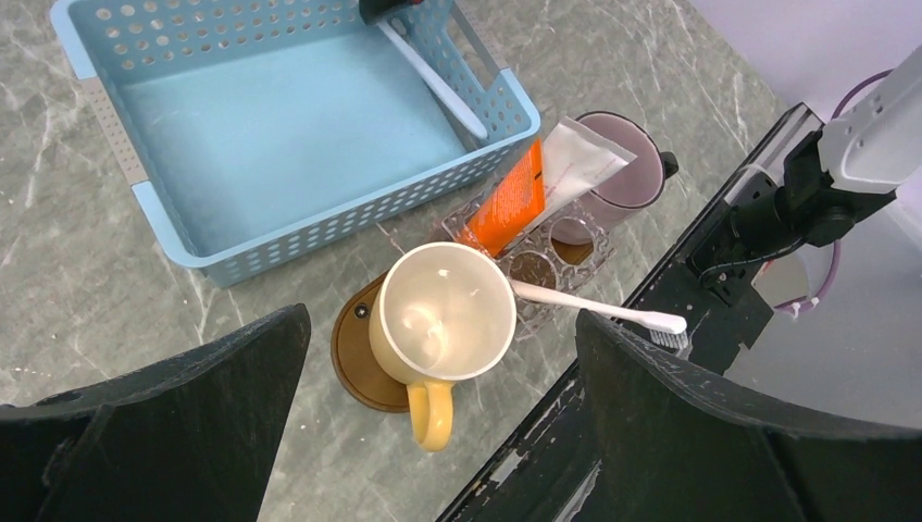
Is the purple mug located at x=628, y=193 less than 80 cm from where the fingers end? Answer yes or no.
yes

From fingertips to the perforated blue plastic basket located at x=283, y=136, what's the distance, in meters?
approximately 0.323 m

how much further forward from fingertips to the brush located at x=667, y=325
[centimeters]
approximately 4.6 cm

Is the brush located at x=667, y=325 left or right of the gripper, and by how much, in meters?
0.110 m to the right

